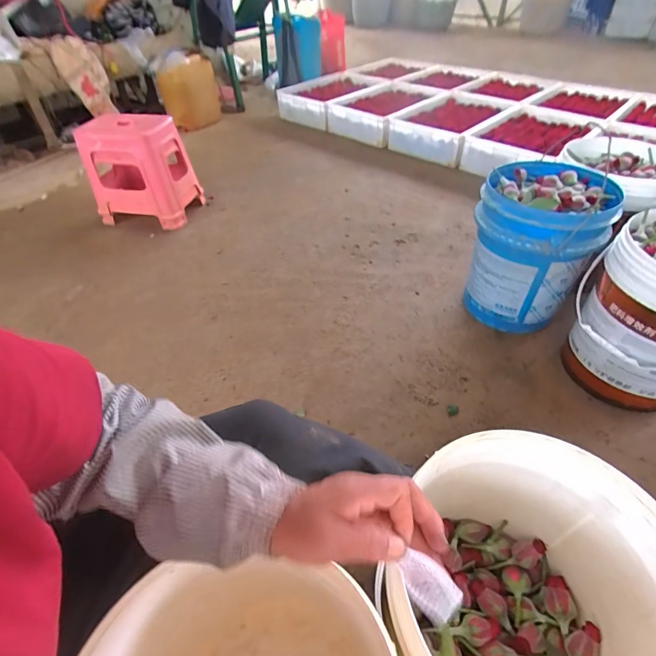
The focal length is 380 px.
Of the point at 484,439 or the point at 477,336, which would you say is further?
the point at 477,336

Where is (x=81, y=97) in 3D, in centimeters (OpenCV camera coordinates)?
(-110.7, -103.4, 170.3)

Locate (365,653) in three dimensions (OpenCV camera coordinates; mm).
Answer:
(55, 481, 560)

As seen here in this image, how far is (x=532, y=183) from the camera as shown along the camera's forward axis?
37.81 inches

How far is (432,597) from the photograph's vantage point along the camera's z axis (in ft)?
0.879

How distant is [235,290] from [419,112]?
1439mm

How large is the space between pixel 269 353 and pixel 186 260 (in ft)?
1.821

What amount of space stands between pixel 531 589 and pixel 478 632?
123mm

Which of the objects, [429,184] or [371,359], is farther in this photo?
[429,184]

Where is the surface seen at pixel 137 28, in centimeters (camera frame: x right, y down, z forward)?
(-82.2, -129.2, 163.3)

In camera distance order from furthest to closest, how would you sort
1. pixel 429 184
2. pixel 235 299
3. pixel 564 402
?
pixel 429 184, pixel 235 299, pixel 564 402

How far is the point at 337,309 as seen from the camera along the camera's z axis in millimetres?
1198

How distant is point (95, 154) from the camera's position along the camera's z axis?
1.268m

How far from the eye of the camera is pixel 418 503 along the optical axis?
307mm

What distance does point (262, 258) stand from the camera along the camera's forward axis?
4.555 feet

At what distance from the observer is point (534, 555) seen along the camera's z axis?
57.1 cm

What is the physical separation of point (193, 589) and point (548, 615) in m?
0.526

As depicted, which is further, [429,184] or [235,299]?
[429,184]

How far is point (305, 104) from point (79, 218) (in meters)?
1.366

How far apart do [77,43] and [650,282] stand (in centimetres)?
221.4

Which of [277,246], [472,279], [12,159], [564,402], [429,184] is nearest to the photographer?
[564,402]

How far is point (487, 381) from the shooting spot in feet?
3.118

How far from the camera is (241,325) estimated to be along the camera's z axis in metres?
1.123
